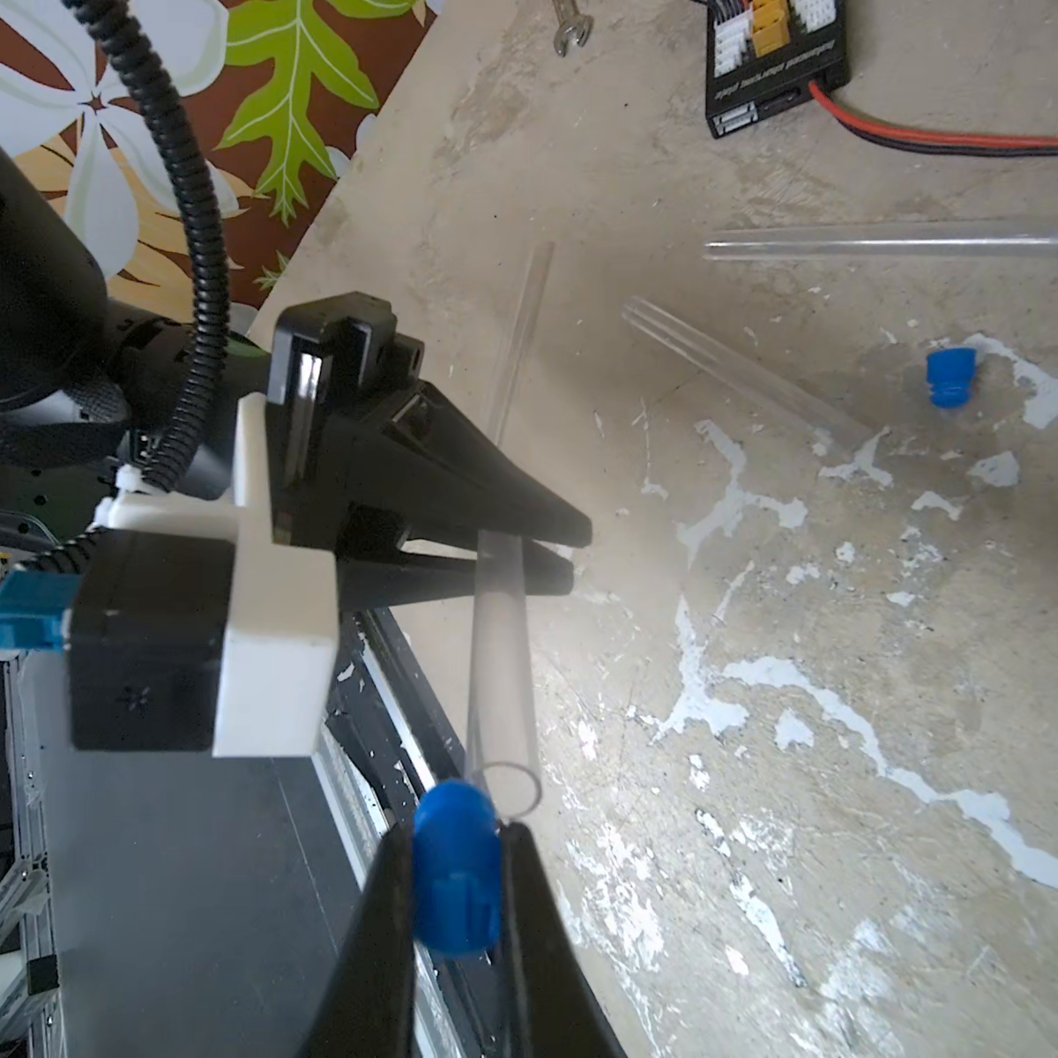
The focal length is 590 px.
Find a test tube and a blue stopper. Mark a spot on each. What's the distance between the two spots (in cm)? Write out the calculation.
Test tube: at (780, 398), depth ≈ 29.1 cm
Blue stopper: at (458, 843), depth ≈ 8.6 cm
Difference across the image ≈ 19.2 cm
Depth difference = 29.1 - 8.6 = 20.5 cm
Distance = sqrt(difference across the image^2 + depth difference^2) = sqrt(19.2^2 + 20.5^2) = 28.1 cm
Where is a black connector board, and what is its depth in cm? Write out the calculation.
Position in the image: (757, 85)
Edges: (706, 69), (848, 69)
Size in the image = 848 - 706 = 142 px
Actual size ≈ 7.2 cm
Distance from the camera = focal length * actual size / size in the image = 590 * 7.2 / 142 = 29.9 cm
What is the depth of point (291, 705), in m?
0.111
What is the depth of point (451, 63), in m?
0.517
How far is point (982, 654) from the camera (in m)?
0.229
